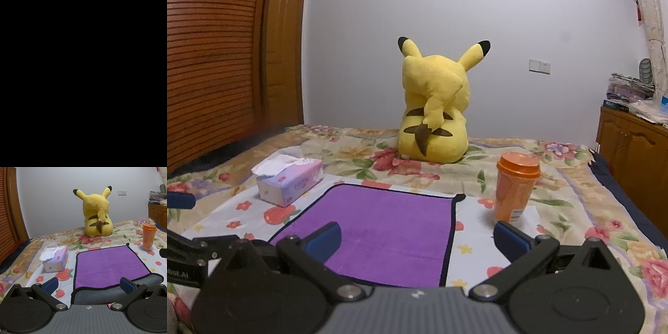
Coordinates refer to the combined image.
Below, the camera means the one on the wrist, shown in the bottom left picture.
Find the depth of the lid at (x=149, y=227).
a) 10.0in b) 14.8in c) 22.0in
b
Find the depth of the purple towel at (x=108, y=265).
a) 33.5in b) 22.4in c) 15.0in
c
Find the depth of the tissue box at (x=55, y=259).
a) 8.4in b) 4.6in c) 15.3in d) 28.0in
c
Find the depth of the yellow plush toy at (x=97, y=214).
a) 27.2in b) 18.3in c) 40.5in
a
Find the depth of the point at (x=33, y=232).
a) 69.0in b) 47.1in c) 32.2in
a
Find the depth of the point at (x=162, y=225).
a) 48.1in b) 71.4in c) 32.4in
a
